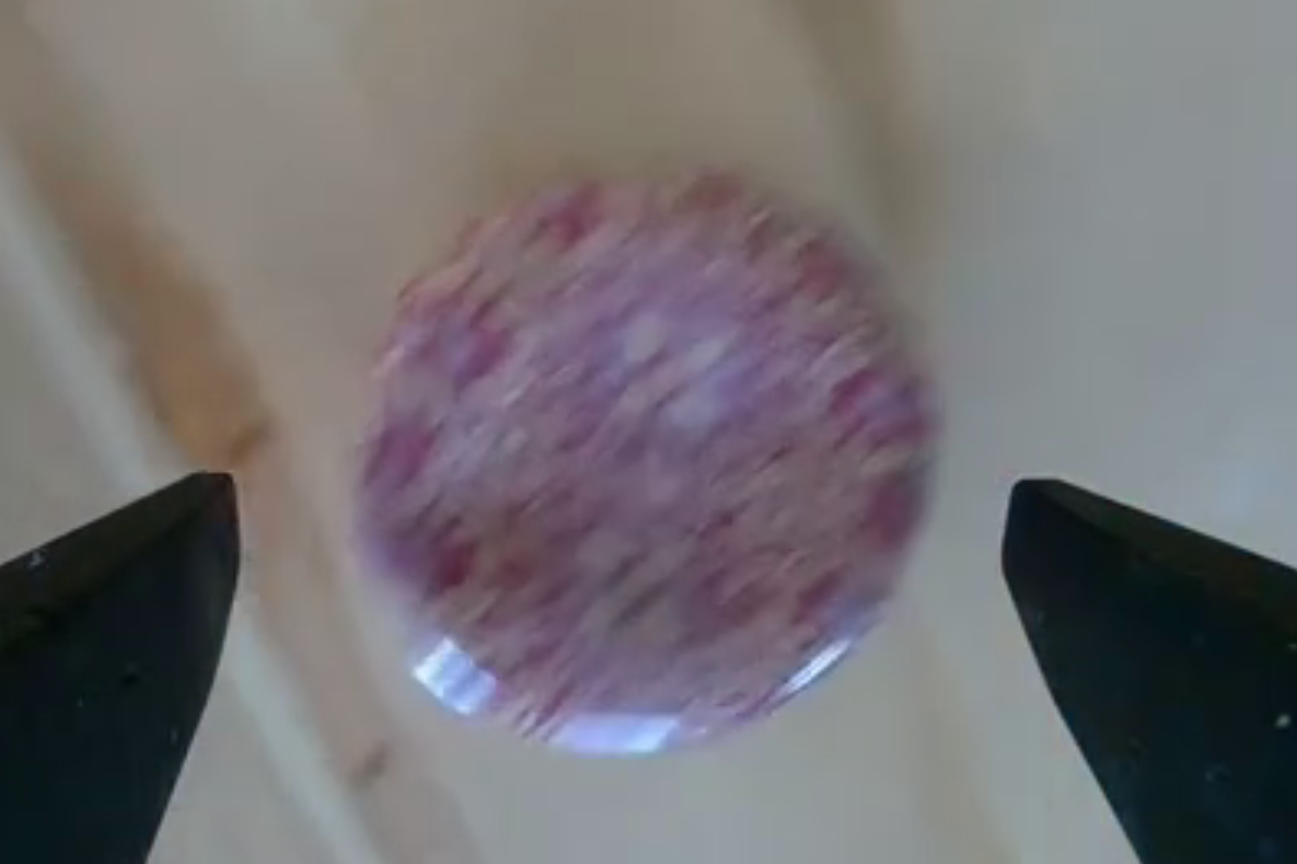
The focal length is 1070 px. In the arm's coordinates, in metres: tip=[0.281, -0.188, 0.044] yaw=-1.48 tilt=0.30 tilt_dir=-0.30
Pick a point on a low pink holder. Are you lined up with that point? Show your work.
Low pink holder: pixel (648, 458)
Going straight down, the gripper lands at: (628, 545)
Offset right in the image ≈ 0.001 m
Offset up in the image ≈ 0.010 m
Image right, in the arm's axes = (cos(yaw), sin(yaw)) = (cos(-1.48), sin(-1.48)) = (0.091, -0.996)
Image up, in the arm's axes = (-sin(yaw), cos(yaw)) = (0.996, 0.091)
Move = offset right × image right + offset up × image up = 0.001 × (0.091, -0.996) + 0.010 × (0.996, 0.091) = (0.010, 0.000) m
New position = tip + move = (0.281, -0.188) + (0.010, 0.000) = (0.291, -0.188) m
Distance to move = √(0.010² + 0.000²) = 0.010 m
Lined up (within 0.02 m)? 0.010 < 0.02, so yes
